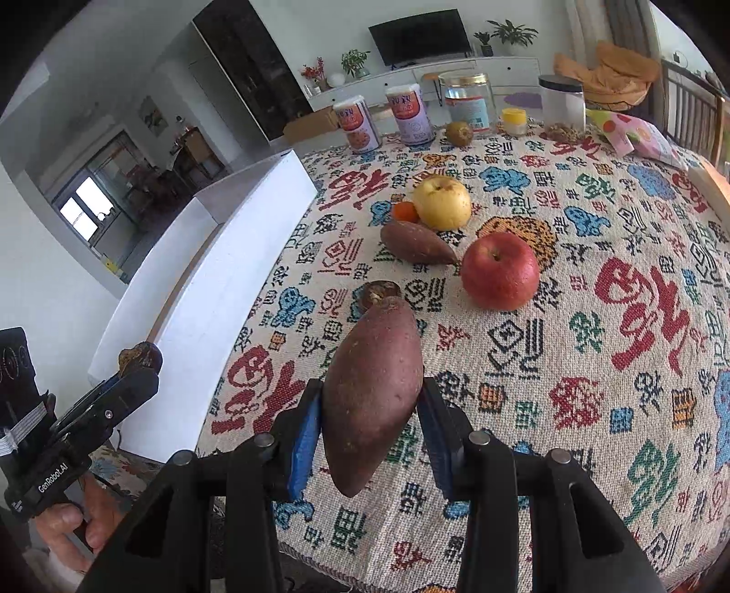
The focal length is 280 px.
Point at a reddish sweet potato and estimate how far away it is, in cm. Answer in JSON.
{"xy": [374, 365], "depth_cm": 10.1}
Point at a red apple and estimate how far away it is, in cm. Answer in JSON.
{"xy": [500, 269], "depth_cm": 19.0}
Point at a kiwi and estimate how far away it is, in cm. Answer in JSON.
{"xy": [459, 133], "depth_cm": 38.4}
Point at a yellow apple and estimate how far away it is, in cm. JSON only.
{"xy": [443, 203], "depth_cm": 27.0}
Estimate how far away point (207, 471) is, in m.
0.064
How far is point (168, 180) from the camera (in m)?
3.172
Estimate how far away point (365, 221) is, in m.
0.369
